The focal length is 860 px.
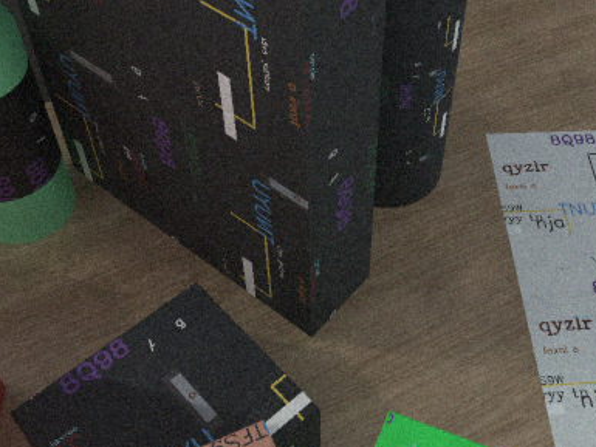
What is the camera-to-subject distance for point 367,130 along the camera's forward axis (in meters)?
0.409

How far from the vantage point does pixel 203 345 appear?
0.443m

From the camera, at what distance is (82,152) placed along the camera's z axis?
0.550 metres

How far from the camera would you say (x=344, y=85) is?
0.366 m

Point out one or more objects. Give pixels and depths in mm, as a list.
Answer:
- box [164, 399]: 426 mm

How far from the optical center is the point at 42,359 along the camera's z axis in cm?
49.7

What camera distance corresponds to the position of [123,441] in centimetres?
41.5

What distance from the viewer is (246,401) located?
0.424m

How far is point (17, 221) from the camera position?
0.529 m
